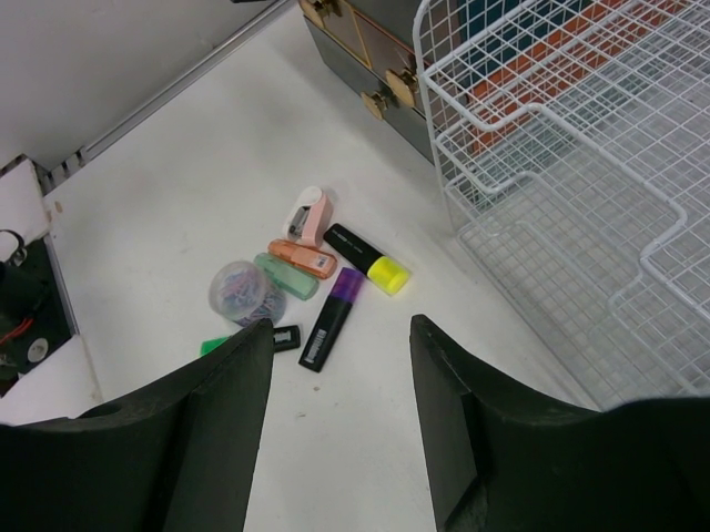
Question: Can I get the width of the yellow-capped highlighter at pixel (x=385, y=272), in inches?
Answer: About 1.0 inches across.

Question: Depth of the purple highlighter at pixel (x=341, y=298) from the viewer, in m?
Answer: About 0.424 metres from the camera.

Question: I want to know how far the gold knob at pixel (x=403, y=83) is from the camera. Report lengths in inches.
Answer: I'd estimate 14.3 inches.

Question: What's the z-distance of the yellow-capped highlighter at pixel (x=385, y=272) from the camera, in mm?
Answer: Approximately 420 millimetres.

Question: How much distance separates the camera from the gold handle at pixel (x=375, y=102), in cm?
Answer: I'd estimate 47.2 centimetres.

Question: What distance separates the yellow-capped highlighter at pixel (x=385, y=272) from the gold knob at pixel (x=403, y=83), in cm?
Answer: 16.8 centimetres

